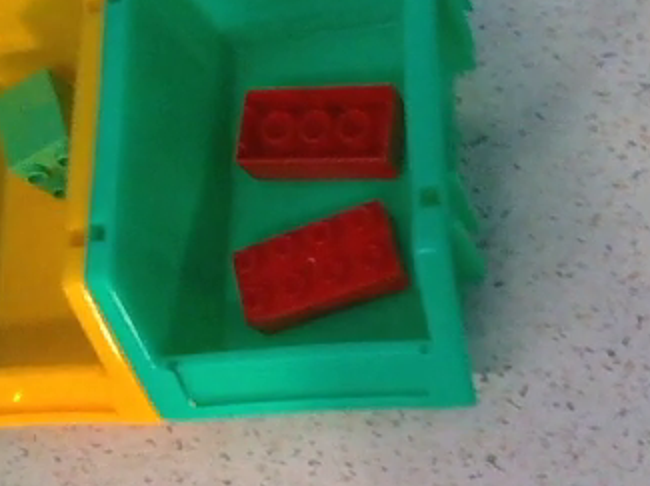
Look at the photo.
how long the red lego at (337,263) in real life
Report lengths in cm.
around 6.2 cm
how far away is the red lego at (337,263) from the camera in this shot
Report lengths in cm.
around 29.6 cm
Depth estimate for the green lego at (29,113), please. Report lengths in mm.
around 333 mm
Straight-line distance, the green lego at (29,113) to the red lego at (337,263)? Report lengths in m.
around 0.158 m
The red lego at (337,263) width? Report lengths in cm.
around 3.4 cm
